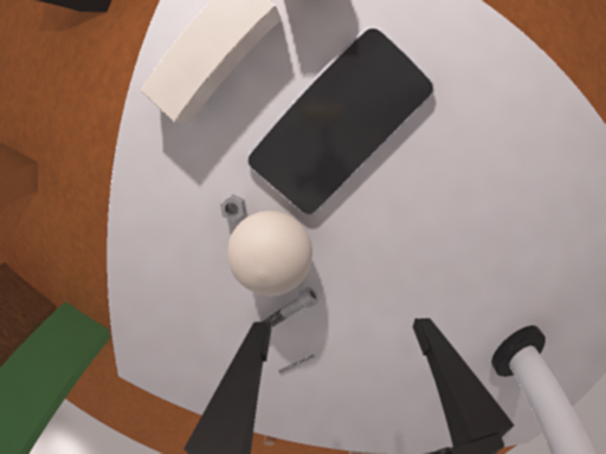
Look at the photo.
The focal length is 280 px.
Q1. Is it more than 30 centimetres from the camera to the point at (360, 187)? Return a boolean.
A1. False

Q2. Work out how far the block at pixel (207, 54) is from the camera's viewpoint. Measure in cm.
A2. 16.3 centimetres

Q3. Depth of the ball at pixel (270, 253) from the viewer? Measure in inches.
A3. 7.2 inches

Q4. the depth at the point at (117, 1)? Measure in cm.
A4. 82.1 centimetres

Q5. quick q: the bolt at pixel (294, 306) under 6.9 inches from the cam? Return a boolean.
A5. False

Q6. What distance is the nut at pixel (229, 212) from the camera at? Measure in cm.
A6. 23.6 centimetres

